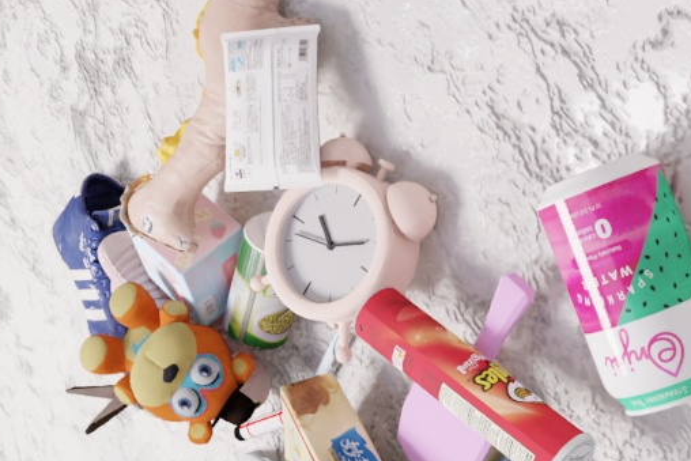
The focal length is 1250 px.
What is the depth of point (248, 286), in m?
1.14
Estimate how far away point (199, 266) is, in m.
1.18
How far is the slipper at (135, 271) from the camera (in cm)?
129.3
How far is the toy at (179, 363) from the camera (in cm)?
119.7
